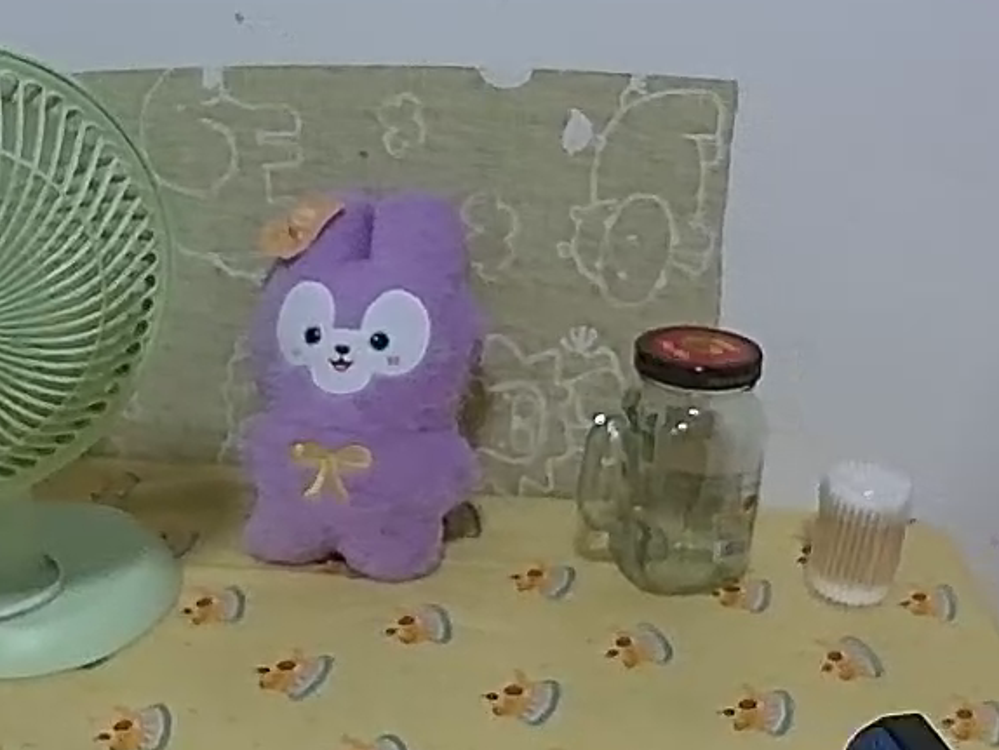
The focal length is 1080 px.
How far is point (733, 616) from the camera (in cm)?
57.2
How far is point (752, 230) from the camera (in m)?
0.63
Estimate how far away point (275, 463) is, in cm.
61.3
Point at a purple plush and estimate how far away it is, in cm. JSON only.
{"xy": [368, 328], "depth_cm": 60.1}
